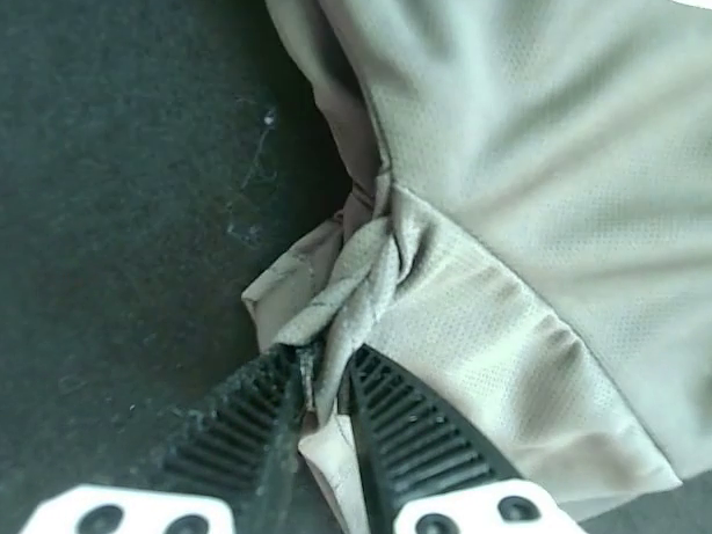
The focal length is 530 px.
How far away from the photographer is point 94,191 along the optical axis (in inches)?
5.78

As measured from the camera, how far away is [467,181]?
0.140 metres

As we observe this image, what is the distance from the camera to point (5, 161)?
0.143m

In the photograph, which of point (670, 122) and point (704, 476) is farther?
point (704, 476)

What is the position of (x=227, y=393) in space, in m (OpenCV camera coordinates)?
(-0.025, 0.025, 0.103)

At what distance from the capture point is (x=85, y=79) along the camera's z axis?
0.141m

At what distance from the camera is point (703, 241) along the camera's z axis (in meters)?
0.151

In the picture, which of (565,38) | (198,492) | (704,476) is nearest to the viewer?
(198,492)

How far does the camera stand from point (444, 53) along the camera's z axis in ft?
0.430

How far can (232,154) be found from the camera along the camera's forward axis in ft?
0.484

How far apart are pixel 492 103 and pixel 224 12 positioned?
7.5cm

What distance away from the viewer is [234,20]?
0.461 ft

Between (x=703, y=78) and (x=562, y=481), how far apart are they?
0.124 metres

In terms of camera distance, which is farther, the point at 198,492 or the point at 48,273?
the point at 48,273

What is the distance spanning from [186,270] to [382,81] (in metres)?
0.077

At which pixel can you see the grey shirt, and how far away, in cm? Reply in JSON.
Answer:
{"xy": [539, 165], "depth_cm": 14.3}

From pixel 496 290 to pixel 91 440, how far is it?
0.130m

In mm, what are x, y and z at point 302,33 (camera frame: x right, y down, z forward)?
(-14, -59, 131)
